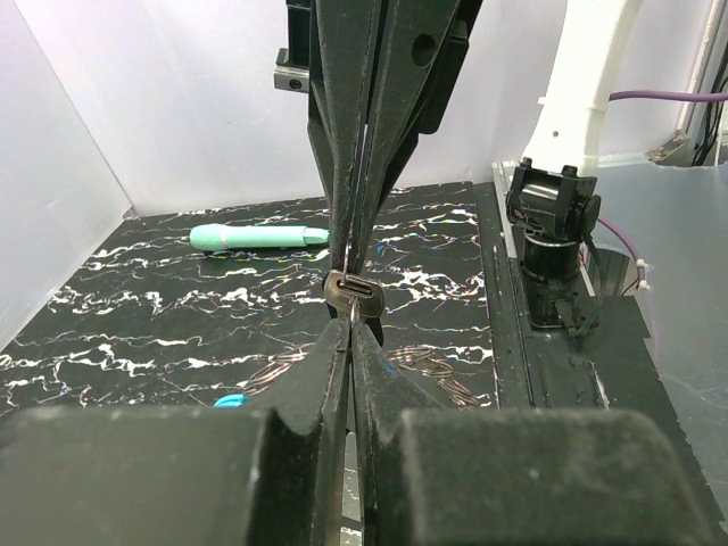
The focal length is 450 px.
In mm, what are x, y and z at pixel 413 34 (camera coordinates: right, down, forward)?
(19, -78, 142)

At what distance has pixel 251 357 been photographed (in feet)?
1.797

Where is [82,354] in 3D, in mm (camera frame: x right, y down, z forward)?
(-382, 108, 616)

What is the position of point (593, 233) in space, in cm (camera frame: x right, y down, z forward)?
(32.4, -5.9, 60.4)

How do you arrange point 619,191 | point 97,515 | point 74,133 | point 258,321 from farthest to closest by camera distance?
point 74,133
point 619,191
point 258,321
point 97,515

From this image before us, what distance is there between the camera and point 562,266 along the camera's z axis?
1.707ft

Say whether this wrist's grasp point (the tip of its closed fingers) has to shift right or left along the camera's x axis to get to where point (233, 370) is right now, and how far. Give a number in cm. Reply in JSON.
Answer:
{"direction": "left", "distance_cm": 14.5}

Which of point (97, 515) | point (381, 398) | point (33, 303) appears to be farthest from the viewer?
point (33, 303)

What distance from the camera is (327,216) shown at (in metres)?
0.772

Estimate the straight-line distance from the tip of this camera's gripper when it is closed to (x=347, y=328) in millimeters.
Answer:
15

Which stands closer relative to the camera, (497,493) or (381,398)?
(497,493)

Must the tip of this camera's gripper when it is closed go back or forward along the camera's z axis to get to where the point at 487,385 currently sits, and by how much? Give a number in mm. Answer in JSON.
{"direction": "forward", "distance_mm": 305}

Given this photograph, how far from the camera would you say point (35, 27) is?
2.415 ft

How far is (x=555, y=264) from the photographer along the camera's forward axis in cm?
51.8

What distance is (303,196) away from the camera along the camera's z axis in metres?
0.873

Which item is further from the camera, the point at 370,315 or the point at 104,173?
the point at 104,173

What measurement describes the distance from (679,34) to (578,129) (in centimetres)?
36.0

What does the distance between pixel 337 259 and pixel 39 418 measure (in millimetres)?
137

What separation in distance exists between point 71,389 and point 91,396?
40mm

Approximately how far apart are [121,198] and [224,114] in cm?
32.4

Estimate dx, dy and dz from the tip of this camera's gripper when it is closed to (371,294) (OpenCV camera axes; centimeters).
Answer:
(0.7, -1.2, 0.7)

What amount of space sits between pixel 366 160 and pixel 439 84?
5.8 centimetres

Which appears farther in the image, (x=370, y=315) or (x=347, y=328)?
(x=370, y=315)

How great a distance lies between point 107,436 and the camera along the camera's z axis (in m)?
0.032

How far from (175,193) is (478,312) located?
0.680 m

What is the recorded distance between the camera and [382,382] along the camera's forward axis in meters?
0.091

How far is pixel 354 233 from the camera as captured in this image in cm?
16.4
